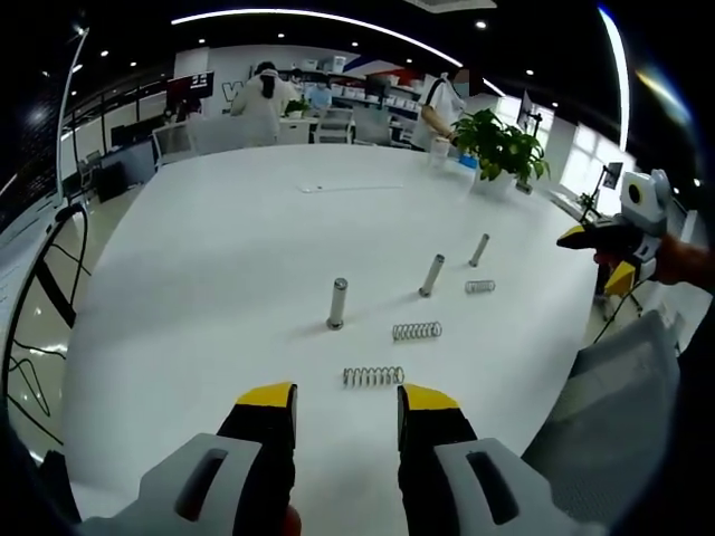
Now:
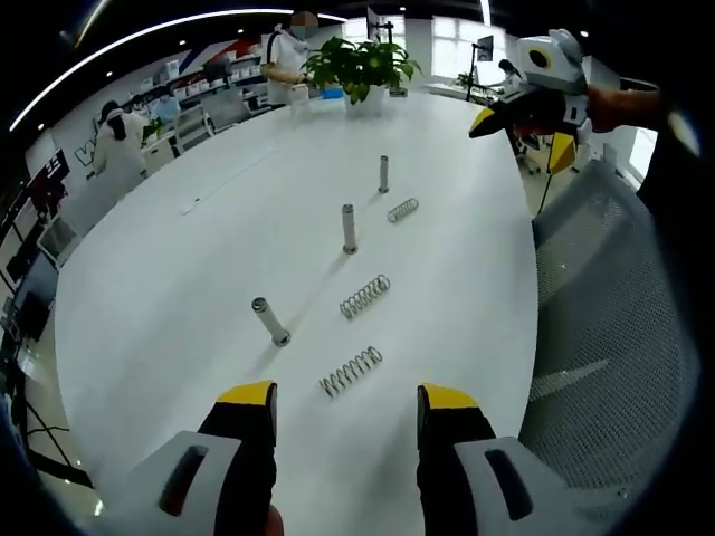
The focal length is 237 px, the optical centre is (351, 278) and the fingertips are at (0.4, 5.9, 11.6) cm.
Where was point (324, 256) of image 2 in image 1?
[399, 288]
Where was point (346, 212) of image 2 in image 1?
[438, 261]
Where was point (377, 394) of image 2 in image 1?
[388, 406]
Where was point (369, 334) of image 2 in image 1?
[404, 359]
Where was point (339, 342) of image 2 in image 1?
[377, 352]
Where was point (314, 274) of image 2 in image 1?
[386, 294]
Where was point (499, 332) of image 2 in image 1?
[505, 418]
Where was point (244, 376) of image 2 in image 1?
[286, 333]
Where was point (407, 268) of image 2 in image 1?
[461, 330]
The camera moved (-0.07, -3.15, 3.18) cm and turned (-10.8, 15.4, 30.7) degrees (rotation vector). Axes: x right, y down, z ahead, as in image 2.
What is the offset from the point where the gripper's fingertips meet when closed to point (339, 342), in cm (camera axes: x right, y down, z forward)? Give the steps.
In image 1: (377, 352)
Lens distortion: small
With the camera's turn undone = (377, 352) rotated by (10.8, -15.4, -30.7) degrees = (337, 300)
Disparity in y = 300 - 342 = -42 px
Pixels from centre = 300 - 278 = 22 px
Depth = (focal length * move down - pixels from centre * move ahead) / disparity = (237 * (-3.15) - 22 * 3.18) / (-42) = (-746.55 - 69.96) / (-42) = -816.51 / (-42) = 19.4 cm
Right of the camera: about -1.1 cm
Down from the camera: about 5.4 cm
From the fingertips = (right, down, depth) - fingertips = (-1.1, 5.4, 19.4) - (0.4, 5.9, 11.6) = (-1.5, -0.5, 7.8) cm
If I closed now, would that point be between the fingertips? no
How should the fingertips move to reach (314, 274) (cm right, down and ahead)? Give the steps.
In image 1: (386, 294)
Lens distortion: small
With the camera's turn undone = (386, 294) rotated by (10.8, -15.4, -30.7) degrees = (316, 248)
Disparity in y = 248 - 274 = -26 px
Pixels from centre = 248 - 278 = -30 px
Depth = (focal length * move down - pixels from centre * move ahead) / disparity = (237 * (-3.15) - (-30) * 3.18) / (-26) = (-746.55 - (-95.4)) / (-26) = -651.15 / (-26) = 25.0 cm
Right of the camera = (x - centre x) * depth / focal length = (314 - 351) * 25.0 / 237 = -3.9 cm
Down from the camera = (y - centre y) * depth / focal length = (274 - 278) * 25.0 / 237 = -0.4 cm
From the fingertips = (right, down, depth) - fingertips = (-3.9, -0.4, 25.0) - (0.4, 5.9, 11.6) = (-4.3, -6.3, 13.4) cm
If I closed now, would that point be between the fingertips? no
